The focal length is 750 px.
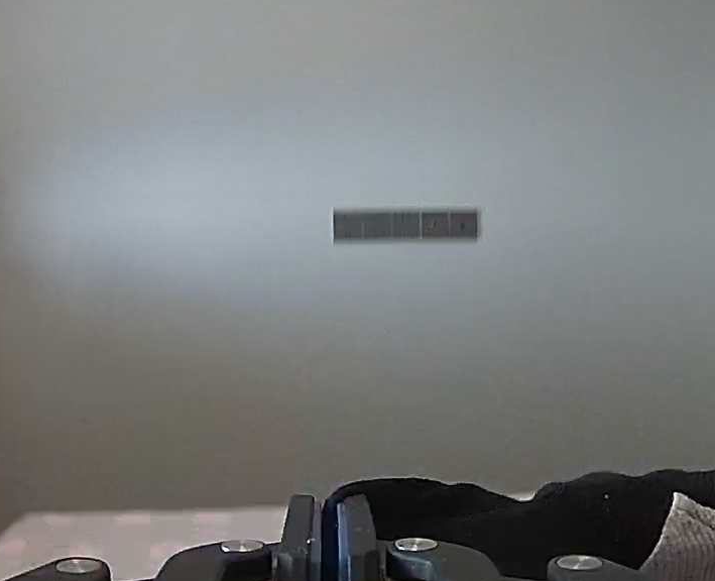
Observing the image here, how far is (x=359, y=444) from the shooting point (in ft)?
6.968

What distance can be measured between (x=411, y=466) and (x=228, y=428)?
540 millimetres

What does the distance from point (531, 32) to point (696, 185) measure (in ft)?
2.325

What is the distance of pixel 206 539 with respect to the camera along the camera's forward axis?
121.2 cm

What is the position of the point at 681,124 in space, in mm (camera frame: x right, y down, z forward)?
(1036, -540, 2218)

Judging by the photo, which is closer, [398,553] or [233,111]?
[398,553]

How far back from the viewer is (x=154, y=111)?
2053 millimetres

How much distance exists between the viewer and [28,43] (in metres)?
1.995

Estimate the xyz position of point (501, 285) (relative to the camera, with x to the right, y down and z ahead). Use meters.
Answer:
(0.419, -0.015, 2.167)

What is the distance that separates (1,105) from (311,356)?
1.179m

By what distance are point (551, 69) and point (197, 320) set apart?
50.72 inches

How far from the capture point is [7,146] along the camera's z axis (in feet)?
6.570

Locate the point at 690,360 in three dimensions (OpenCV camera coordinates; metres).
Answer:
(1.062, 0.212, 2.230)

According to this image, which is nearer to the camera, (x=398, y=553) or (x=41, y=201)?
(x=398, y=553)

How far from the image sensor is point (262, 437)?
210.0cm

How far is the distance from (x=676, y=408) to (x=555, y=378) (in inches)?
17.40

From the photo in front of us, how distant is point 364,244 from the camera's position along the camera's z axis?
2129mm

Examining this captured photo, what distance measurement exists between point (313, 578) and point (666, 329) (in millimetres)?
2328

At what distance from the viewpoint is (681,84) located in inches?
87.24

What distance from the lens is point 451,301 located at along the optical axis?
2.153 m
